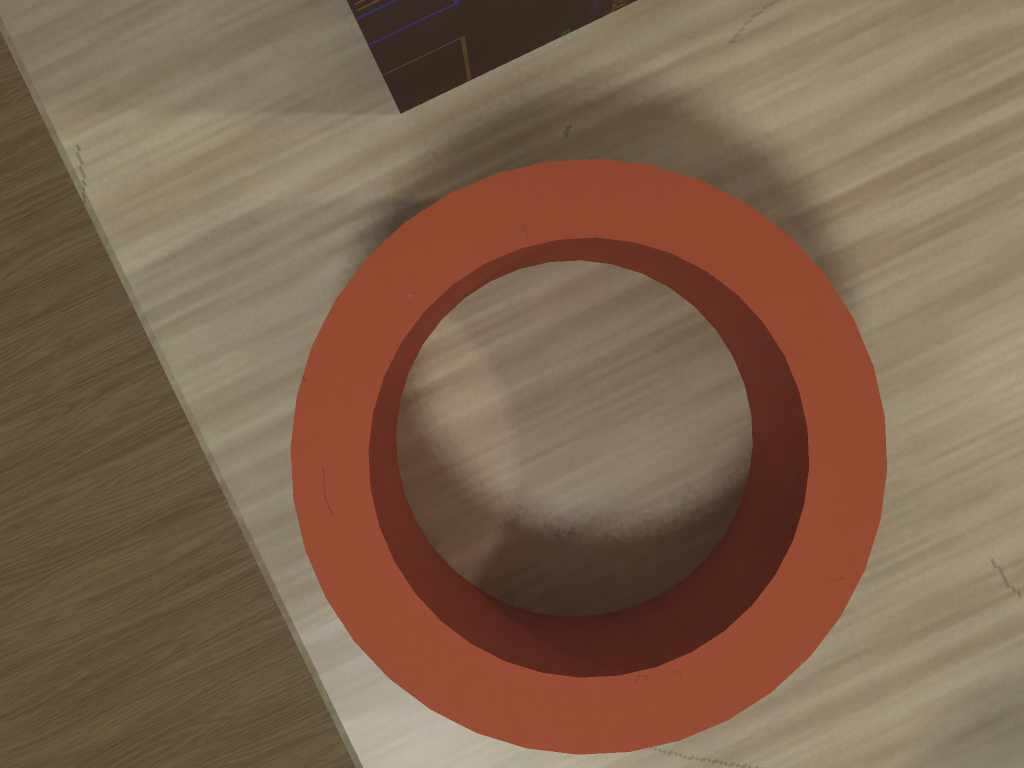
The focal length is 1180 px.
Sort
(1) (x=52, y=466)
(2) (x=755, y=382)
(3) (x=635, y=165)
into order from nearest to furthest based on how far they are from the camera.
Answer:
(3) (x=635, y=165), (2) (x=755, y=382), (1) (x=52, y=466)

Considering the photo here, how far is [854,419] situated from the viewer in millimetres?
203

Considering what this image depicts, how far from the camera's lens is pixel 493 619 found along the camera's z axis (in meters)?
0.23

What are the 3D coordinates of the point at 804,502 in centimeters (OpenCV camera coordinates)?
(5.0, 2.0, 20.3)

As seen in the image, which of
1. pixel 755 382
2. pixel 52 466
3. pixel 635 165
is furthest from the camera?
pixel 52 466

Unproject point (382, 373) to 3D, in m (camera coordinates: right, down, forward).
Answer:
(-0.022, -0.002, 0.203)

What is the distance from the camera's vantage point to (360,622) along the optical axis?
0.20 m

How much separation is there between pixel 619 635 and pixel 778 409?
5.4 cm

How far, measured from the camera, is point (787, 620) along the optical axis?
20.4cm

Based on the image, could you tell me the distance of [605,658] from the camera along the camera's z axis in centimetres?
21.6

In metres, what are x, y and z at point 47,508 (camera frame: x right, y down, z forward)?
(-0.405, 0.109, 1.029)

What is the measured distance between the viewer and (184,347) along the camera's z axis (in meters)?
0.25

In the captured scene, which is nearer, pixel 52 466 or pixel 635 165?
pixel 635 165

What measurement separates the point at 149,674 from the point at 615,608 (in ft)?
2.87

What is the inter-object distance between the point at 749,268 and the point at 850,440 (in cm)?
3.4

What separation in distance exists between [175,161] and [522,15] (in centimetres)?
8.2

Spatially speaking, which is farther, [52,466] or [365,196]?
[52,466]

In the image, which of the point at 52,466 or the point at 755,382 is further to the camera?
the point at 52,466

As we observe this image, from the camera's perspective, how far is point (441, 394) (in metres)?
0.25

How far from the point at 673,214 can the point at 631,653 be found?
80mm

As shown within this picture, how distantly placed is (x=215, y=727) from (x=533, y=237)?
0.93 metres

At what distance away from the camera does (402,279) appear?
0.20 meters

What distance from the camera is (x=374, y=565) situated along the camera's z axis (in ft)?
0.67
